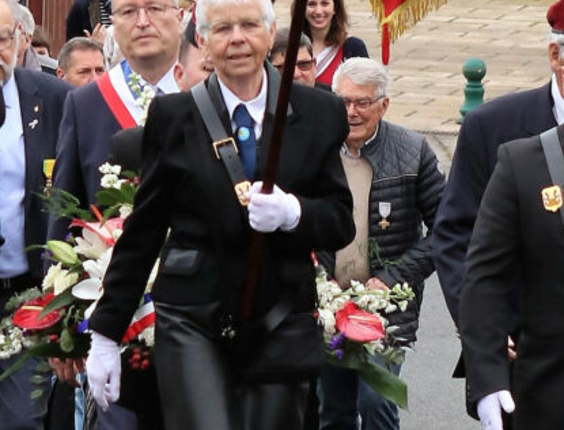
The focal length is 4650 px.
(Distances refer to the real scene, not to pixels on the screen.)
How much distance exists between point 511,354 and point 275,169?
986 mm

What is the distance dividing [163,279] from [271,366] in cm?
39

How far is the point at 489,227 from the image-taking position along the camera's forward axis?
40.4 feet

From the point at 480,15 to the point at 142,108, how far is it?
103 ft

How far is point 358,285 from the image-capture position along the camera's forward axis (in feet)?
44.2

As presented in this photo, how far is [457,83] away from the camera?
37822mm

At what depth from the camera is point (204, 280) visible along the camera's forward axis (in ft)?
39.6

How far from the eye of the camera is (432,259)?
48.7ft

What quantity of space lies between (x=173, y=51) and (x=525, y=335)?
9.71ft

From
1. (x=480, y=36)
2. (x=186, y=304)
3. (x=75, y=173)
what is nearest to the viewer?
(x=186, y=304)

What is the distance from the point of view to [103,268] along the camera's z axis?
13.2 metres

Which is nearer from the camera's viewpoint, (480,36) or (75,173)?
(75,173)

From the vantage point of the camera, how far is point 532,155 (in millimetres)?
12335

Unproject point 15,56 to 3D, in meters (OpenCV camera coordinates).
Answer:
(-0.88, -0.53, 15.41)

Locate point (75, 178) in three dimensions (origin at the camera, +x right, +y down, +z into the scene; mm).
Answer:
(-645, -112, 14509)

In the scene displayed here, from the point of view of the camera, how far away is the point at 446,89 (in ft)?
122

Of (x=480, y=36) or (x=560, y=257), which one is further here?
(x=480, y=36)

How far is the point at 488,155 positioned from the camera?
46.8ft

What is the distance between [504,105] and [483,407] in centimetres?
241

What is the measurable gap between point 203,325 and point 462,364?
1.26 m

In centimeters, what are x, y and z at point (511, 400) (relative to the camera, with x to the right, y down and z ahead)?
(60, 48, 1209)

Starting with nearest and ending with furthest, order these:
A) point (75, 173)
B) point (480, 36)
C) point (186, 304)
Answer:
point (186, 304) → point (75, 173) → point (480, 36)
